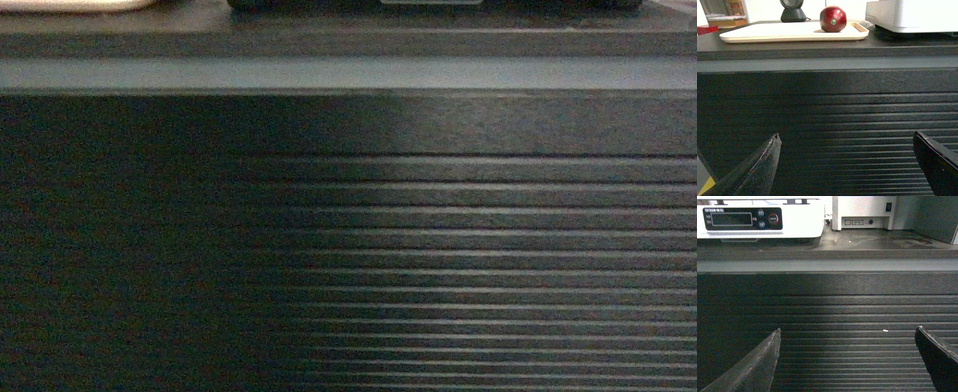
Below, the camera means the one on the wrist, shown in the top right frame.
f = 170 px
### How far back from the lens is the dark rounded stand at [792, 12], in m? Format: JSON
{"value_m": 0.584}

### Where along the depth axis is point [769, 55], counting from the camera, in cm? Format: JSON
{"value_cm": 27.8}

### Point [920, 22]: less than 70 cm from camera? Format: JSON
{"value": true}

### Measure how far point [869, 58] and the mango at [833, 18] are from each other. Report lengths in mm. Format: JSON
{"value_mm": 132}

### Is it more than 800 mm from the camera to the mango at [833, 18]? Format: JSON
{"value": false}

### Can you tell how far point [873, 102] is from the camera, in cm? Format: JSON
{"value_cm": 31.1}

